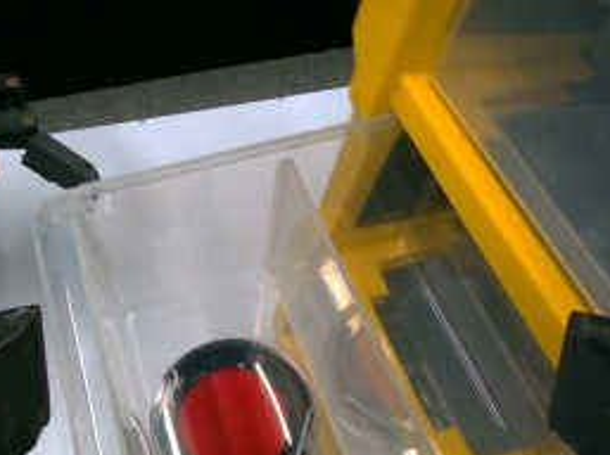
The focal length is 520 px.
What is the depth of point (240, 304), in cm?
23.4
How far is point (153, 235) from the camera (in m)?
0.178
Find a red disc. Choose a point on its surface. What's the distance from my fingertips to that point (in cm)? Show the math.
Where the fingertips would meet: at (286, 314), depth ~ 11.2 cm
Red disc: at (233, 432), depth ~ 18.7 cm
Forward = object depth - fingertip depth = 18.7 - 11.2 = 7.5 cm
Right of the fingertips ~ -1.3 cm
Down from the fingertips ~ 4.7 cm
Total distance = sqrt(forward**2 + right**2 + down**2) = sqrt(7.5**2 + (-1.3)**2 + 4.7**2) = 8.9 cm
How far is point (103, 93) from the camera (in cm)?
119.6
